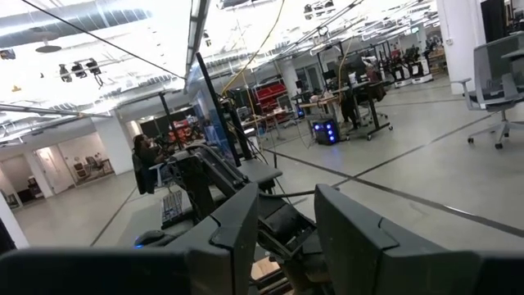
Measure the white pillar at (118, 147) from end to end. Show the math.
Physical size ≈ 113.9 cm
Edges: (106, 118), (129, 170)
Size in the image = √((129 − 106)² + (170 − 118)²) = 57 px
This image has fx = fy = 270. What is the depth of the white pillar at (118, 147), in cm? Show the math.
Distance = focal length × physical size ÷ size in the image = 270 × 113.9 ÷ 57 = 539.5 cm
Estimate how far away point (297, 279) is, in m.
0.402
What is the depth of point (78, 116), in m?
5.005
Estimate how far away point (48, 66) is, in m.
4.209
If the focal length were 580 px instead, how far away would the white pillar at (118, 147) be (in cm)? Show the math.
Distance = focal length × physical size ÷ size in the image = 580 × 113.9 ÷ 57 = 1159.0 cm
